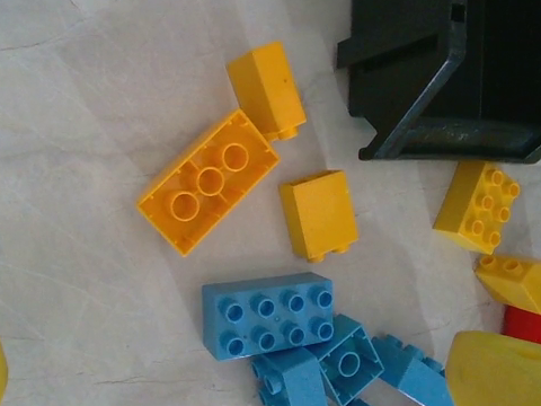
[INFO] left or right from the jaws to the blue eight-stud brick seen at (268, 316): right
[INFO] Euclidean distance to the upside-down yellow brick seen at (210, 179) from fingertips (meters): 0.115
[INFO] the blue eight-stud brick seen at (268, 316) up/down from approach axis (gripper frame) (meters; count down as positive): 0.072
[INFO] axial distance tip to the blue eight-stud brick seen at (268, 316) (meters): 0.091
